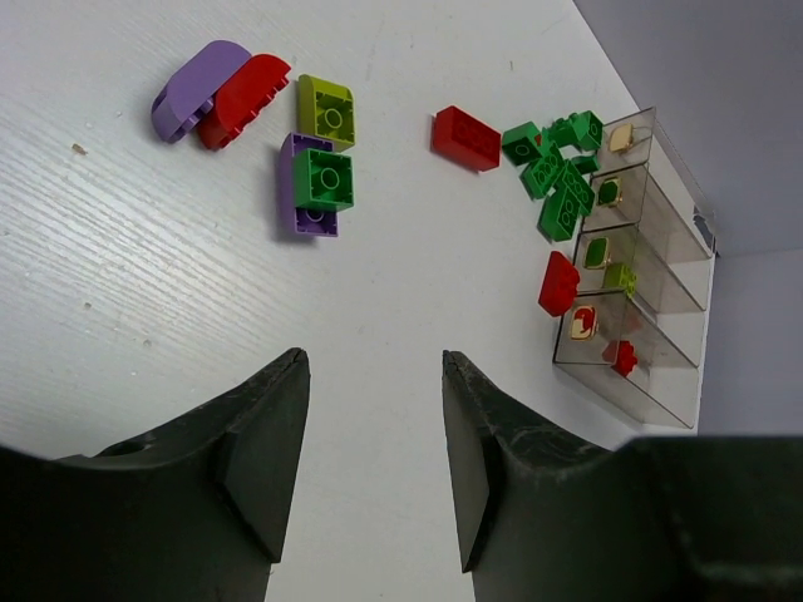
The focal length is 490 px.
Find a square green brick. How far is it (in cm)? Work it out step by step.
Pixel: (321, 174)
Opposite edges: (323, 151), (323, 211)
Apparent size = 211 − 151 = 60 px
Physical size ≈ 3.6 cm
Depth = focal length × physical size / apparent size = 490 × 3.6 / 60 = 29.4 cm
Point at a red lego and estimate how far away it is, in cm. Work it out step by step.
Pixel: (464, 138)
Opposite edges: (455, 162), (477, 121)
Apparent size = √((477 − 455)² + (162 − 121)²) = 47 px
Physical size ≈ 3.8 cm
Depth = focal length × physical size / apparent size = 490 × 3.8 / 47 = 39.6 cm
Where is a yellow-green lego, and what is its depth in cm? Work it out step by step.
Pixel: (324, 100)
Opposite edges: (297, 112), (353, 112)
Apparent size = 353 − 297 = 56 px
Physical size ≈ 3.7 cm
Depth = focal length × physical size / apparent size = 490 × 3.7 / 56 = 32.4 cm
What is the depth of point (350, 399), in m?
0.347
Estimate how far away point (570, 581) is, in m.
0.052
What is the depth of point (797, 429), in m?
0.716
